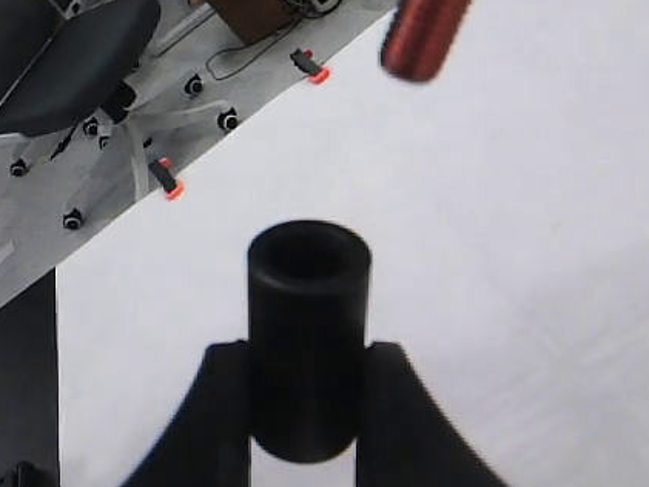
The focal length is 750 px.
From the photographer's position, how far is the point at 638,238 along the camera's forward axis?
1.274 ft

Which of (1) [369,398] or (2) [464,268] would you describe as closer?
(1) [369,398]

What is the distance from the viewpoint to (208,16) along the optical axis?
9.337ft

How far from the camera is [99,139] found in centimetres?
252.1

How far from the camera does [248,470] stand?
9.7 cm

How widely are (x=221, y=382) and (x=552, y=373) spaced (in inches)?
11.56

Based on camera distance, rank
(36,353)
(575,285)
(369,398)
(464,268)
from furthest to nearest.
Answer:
(36,353)
(464,268)
(575,285)
(369,398)

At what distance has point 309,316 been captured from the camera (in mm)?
102

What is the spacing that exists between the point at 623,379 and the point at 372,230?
188 millimetres

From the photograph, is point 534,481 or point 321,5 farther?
point 321,5

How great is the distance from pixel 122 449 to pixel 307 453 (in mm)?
408

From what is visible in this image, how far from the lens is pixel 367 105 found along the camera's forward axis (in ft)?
1.916

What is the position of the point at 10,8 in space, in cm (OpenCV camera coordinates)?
(-90.7, -67.6, 210.4)

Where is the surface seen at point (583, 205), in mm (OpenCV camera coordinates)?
(141, -21, 418)

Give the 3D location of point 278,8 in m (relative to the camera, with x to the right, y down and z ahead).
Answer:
(-0.148, -0.755, 2.364)

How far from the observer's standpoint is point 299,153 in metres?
0.592

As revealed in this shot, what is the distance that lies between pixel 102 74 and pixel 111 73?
0.085 feet

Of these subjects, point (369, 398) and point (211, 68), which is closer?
point (369, 398)

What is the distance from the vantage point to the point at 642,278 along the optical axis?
1.226 feet

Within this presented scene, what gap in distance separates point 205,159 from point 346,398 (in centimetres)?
57.0

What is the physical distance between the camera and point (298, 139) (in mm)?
606

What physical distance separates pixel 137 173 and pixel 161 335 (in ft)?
5.554

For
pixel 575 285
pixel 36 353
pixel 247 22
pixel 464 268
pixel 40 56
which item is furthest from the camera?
pixel 247 22
